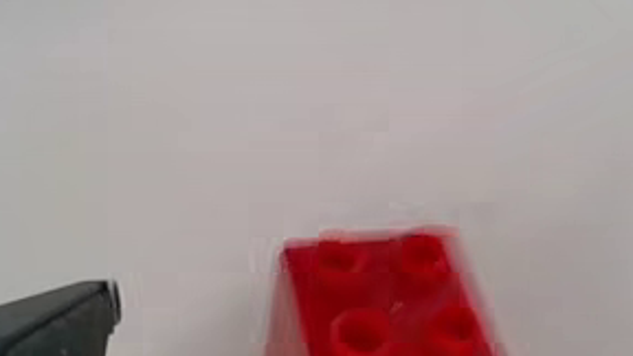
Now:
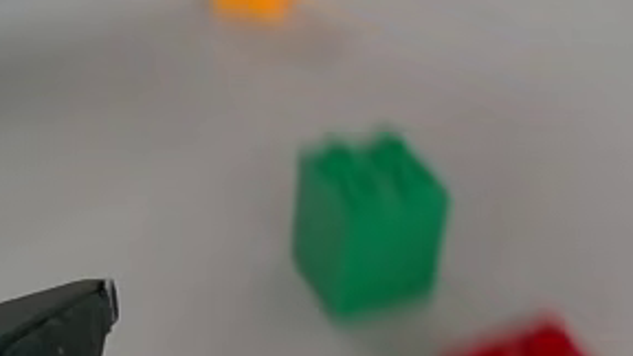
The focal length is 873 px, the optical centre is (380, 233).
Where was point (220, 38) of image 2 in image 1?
out of view
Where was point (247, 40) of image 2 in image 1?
out of view
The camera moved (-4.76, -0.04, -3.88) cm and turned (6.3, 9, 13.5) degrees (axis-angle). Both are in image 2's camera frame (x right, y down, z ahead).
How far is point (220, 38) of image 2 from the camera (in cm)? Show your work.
Match in image 1: out of view, so can't triangulate
Estimated depth ~ 36.1 cm
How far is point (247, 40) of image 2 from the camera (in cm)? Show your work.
Match in image 1: out of view, so can't triangulate
Estimated depth ~ 36.2 cm
